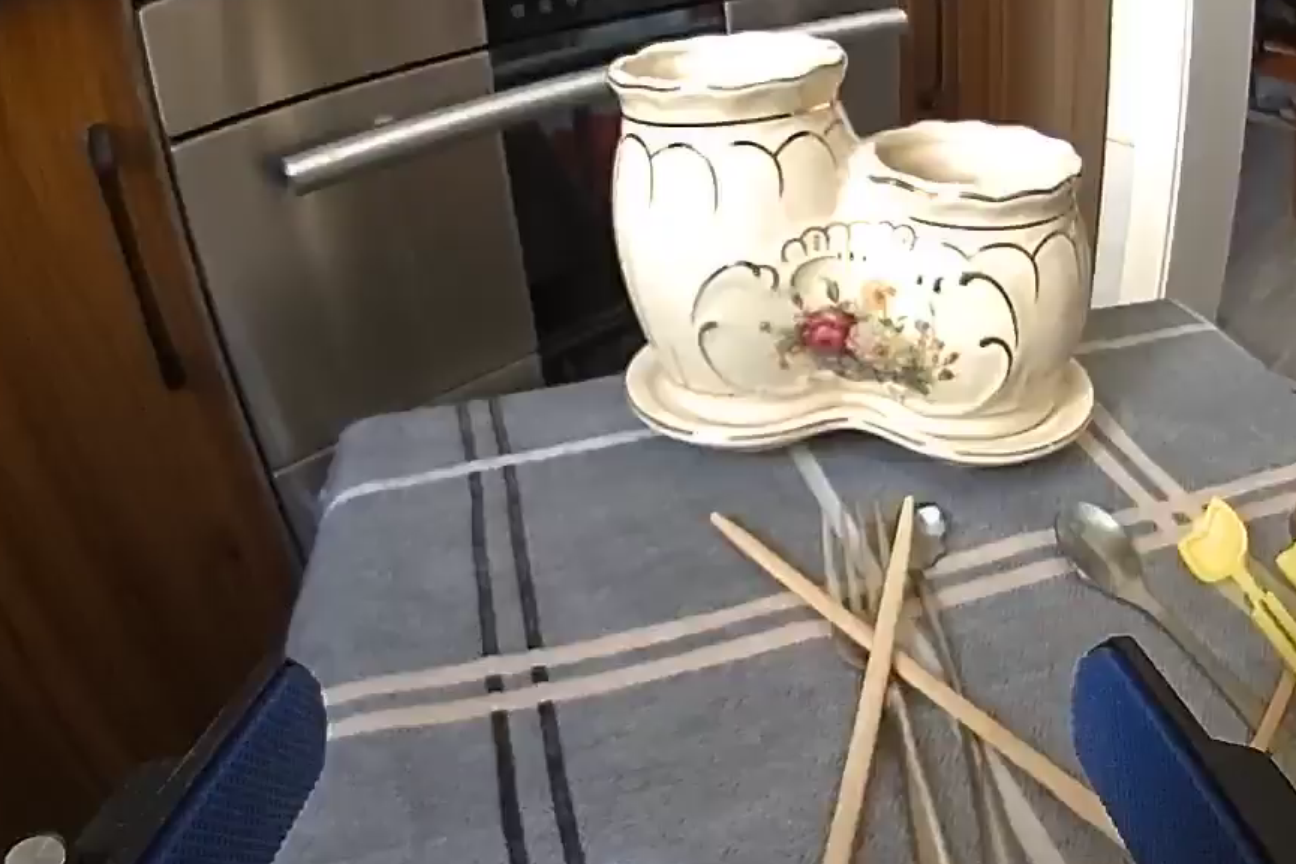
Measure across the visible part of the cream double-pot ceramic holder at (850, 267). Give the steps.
Actual size: about 16.0 cm
Edges: (618, 246), (1083, 246)
Size in the image = 1083 - 618 = 465 px
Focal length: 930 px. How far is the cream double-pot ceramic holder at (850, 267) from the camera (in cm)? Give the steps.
Depth = focal length * actual size / size in the image = 930 * 16.0 / 465 = 32.0 cm
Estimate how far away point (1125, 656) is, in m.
0.099
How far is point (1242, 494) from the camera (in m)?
0.311
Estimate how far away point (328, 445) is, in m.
0.538
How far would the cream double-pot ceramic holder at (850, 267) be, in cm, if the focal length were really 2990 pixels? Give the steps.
Depth = focal length * actual size / size in the image = 2990 * 16.0 / 465 = 102.9 cm
